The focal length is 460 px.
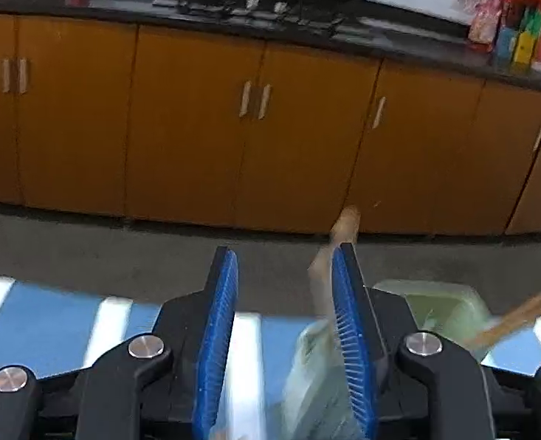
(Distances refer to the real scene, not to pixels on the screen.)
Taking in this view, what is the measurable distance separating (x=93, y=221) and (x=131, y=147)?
0.36 m

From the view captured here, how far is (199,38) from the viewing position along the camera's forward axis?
4.037 ft

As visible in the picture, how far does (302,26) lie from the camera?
1330mm

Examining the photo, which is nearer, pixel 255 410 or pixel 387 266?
pixel 255 410

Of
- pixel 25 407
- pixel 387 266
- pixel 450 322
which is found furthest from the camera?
pixel 387 266

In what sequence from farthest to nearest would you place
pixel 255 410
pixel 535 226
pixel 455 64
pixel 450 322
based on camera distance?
pixel 535 226 > pixel 455 64 > pixel 255 410 > pixel 450 322

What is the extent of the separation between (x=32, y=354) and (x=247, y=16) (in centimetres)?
120.2

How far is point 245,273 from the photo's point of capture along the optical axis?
1.51 m

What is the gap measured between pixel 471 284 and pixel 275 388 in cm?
145.9

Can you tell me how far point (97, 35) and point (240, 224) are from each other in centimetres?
80.5

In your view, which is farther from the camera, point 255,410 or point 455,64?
point 455,64

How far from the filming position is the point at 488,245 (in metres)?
1.89

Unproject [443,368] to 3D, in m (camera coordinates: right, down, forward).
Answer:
(0.030, 0.027, 0.075)

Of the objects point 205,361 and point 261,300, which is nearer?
point 205,361

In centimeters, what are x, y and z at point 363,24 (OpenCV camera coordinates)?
(35.9, -74.2, 161.1)

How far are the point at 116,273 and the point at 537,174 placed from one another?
65.94 inches

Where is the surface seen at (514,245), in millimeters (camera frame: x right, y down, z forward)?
(1135, 155, 1923)

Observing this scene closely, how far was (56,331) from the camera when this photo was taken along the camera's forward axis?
0.40 m

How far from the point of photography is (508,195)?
173.0cm

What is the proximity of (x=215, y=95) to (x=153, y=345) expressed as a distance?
1.32 m

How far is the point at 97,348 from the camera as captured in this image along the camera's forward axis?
1.299ft

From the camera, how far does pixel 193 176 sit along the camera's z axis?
1485 millimetres

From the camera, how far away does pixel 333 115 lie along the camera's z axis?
142.7cm
